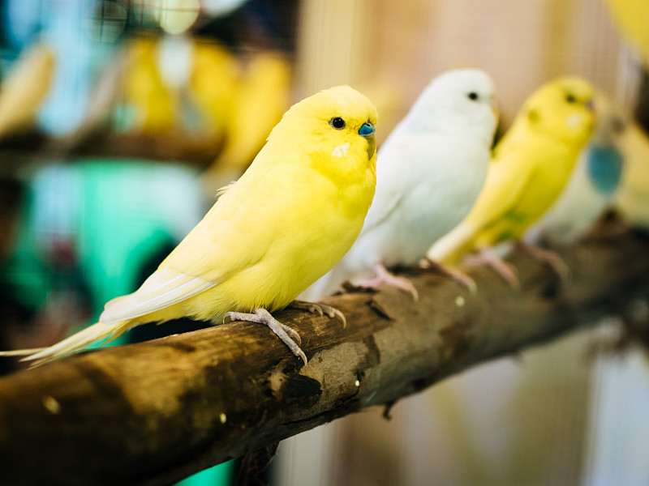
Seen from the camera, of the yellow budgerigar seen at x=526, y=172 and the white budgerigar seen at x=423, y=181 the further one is the yellow budgerigar.
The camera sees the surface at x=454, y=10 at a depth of 40.9 centimetres.
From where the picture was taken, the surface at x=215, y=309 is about 24.8 centimetres away.
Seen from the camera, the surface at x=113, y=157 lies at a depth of 42.5 centimetres.
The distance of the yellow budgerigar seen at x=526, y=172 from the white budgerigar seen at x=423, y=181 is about 8.0 centimetres.
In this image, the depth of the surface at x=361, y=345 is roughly 27.2 centimetres.
